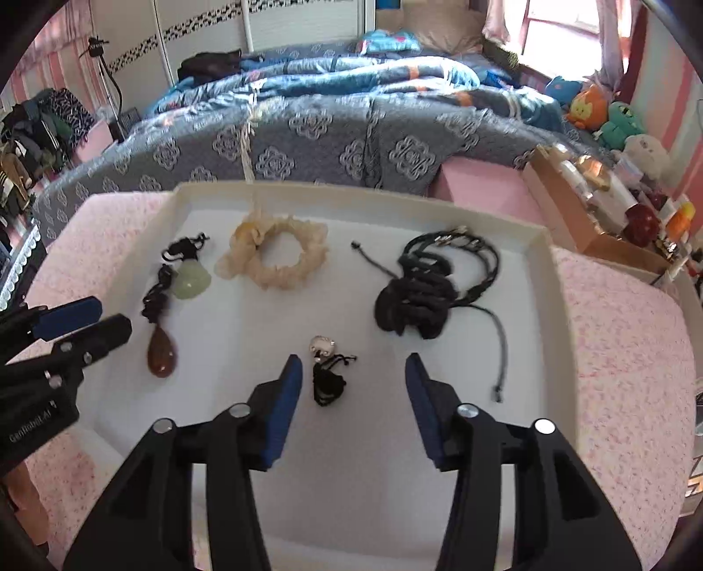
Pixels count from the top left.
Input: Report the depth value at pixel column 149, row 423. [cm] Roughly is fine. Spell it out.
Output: thirteen centimetres
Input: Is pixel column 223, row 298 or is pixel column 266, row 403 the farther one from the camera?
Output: pixel column 223, row 298
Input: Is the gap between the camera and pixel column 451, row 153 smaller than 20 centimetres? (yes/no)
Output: no
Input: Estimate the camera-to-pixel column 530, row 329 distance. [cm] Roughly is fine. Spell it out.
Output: sixteen centimetres
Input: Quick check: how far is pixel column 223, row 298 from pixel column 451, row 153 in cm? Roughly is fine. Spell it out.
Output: forty-four centimetres
